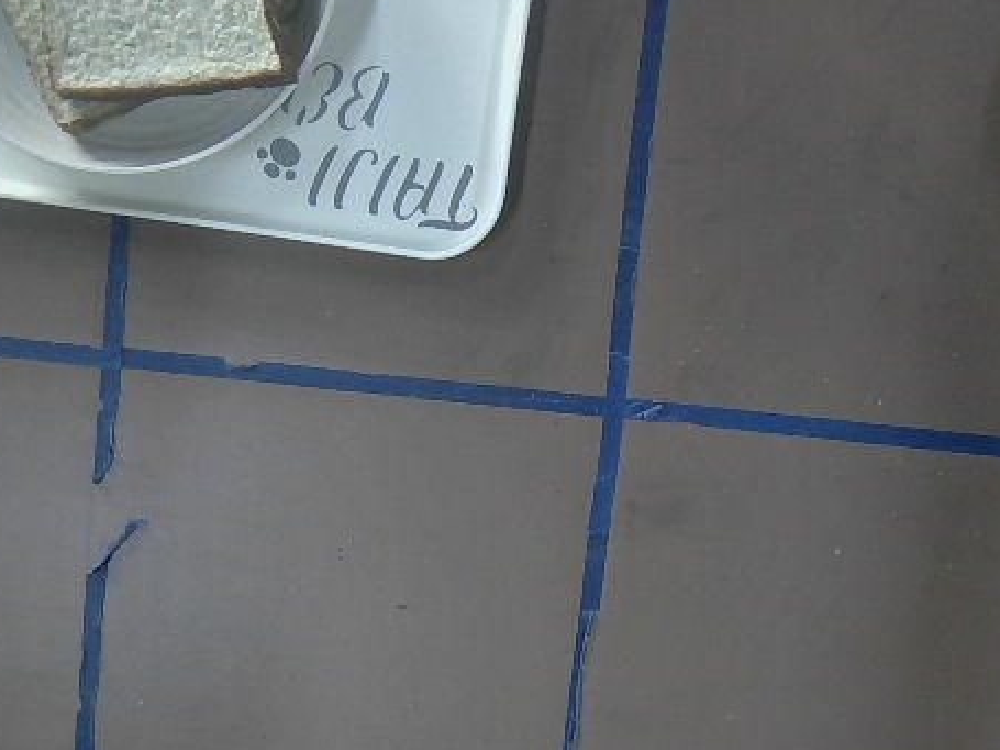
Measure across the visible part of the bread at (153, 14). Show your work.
Real span ≈ 9.5 cm
Edge pixels: (45, 14), (275, 14)
Span in the image = 275 - 45 = 230 px
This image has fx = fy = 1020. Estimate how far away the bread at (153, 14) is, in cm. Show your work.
Distance = focal length * real span / span in the image = 1020 * 9.5 / 230 = 42.1 cm
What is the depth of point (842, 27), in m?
0.472
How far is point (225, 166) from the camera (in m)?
0.479
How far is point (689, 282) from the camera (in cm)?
48.4
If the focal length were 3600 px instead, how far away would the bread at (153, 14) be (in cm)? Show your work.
Distance = focal length * real span / span in the image = 3600 * 9.5 / 230 = 148.7 cm
